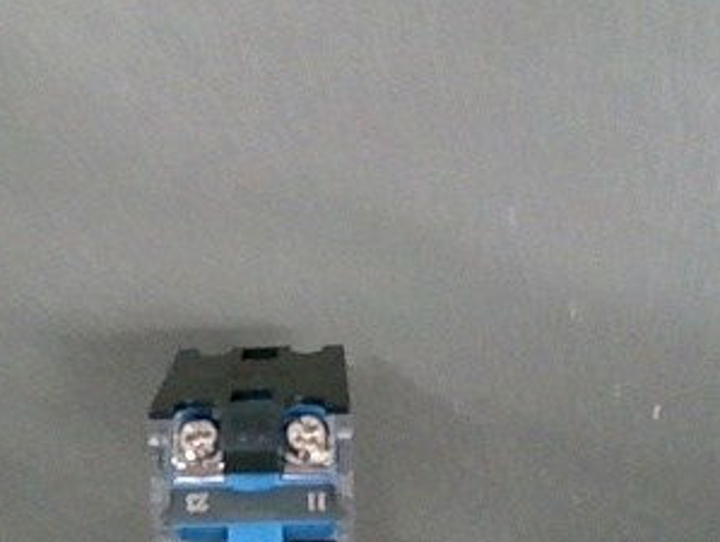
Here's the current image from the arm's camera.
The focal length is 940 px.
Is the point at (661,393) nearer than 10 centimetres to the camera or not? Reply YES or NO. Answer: NO.
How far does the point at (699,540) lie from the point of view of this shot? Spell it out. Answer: Nineteen centimetres.
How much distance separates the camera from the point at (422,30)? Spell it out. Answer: Seventeen centimetres.
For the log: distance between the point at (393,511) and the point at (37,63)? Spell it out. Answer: Eleven centimetres.
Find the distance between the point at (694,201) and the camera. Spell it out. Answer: Eighteen centimetres.
